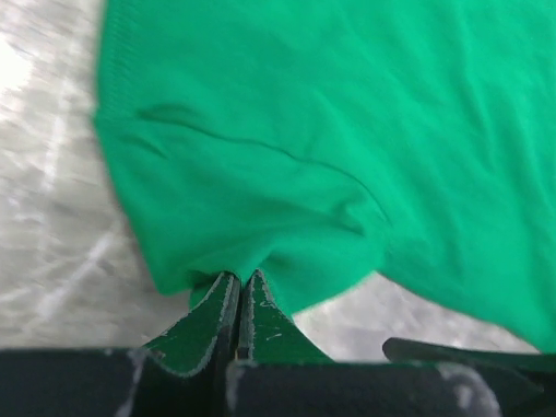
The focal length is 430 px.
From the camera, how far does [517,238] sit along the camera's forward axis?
1.251 ft

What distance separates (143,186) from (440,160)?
21.3 cm

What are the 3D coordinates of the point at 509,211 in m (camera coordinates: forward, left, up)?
(0.368, -0.196, -0.003)

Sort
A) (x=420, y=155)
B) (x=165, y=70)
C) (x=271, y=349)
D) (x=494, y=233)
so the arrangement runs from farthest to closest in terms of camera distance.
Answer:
(x=494, y=233) → (x=420, y=155) → (x=165, y=70) → (x=271, y=349)

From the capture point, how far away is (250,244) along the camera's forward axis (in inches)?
8.38

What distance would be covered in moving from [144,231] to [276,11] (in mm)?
126

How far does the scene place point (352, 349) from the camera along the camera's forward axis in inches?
11.07

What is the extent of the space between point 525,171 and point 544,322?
0.17 metres

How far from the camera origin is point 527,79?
1.158ft

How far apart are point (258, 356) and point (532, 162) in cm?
37.3

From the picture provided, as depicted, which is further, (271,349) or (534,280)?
(534,280)

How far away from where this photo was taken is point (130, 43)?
0.18 meters

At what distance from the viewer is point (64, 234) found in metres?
0.17

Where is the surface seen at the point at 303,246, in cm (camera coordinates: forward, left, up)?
(23.1, -1.3, -2.1)

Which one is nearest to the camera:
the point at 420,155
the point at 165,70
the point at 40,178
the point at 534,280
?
the point at 40,178

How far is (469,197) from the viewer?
33.2 centimetres

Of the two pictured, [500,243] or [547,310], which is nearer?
[500,243]

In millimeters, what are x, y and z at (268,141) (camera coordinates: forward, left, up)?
(224, 5, 34)

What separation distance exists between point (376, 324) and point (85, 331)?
0.19 m

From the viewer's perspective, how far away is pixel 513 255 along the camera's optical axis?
1.255ft

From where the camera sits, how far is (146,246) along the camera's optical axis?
0.19m

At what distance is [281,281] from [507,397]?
0.12 m
